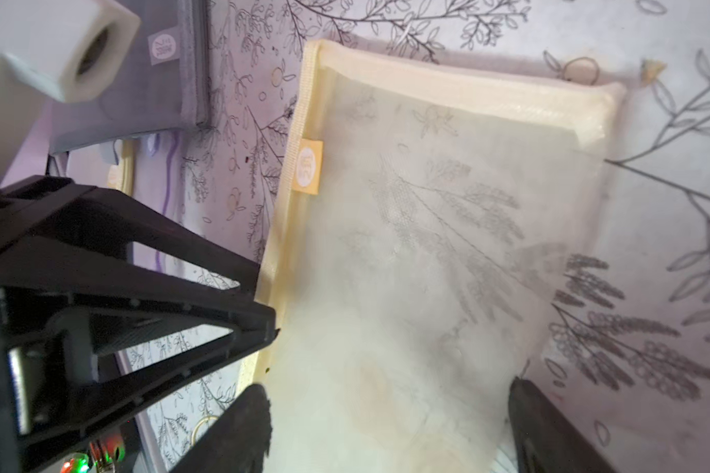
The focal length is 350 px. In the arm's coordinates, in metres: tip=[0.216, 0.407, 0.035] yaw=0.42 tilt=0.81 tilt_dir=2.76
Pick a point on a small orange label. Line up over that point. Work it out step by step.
Small orange label: pixel (308, 167)
Spot straight below the gripper: (433, 378)
Offset right in the image ≈ -0.057 m
Offset up in the image ≈ 0.070 m
Image right, in the arm's axes = (cos(yaw), sin(yaw)) = (cos(0.42), sin(0.42)) = (0.913, 0.408)
Image up, in the arm's axes = (-sin(yaw), cos(yaw)) = (-0.408, 0.913)
Move = offset right * image right + offset up * image up = -0.057 * (0.913, 0.408) + 0.070 * (-0.408, 0.913) = (-0.081, 0.041) m
New position = tip + move = (0.216, 0.407) + (-0.081, 0.041) = (0.135, 0.448) m
Length of the move = sqrt((-0.081)^2 + 0.041^2) = 0.091 m
Lined up already (within 0.02 m)? 0.091 >= 0.02, so no
